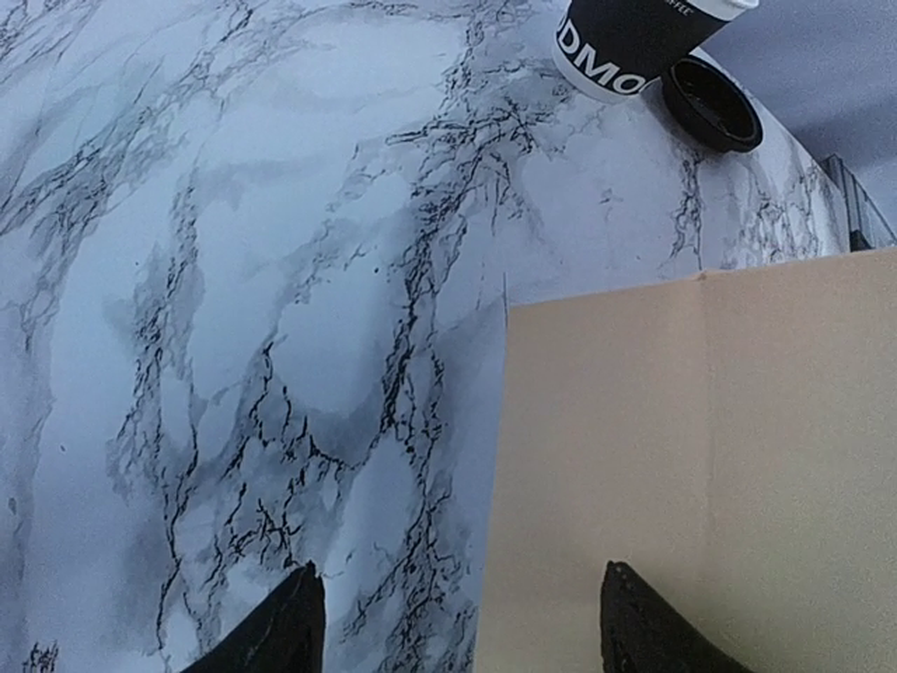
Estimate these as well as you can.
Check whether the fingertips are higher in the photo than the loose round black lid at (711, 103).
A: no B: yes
A
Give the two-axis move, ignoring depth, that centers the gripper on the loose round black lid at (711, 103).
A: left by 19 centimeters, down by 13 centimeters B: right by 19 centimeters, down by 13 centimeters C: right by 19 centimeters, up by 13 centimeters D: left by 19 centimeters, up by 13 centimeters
C
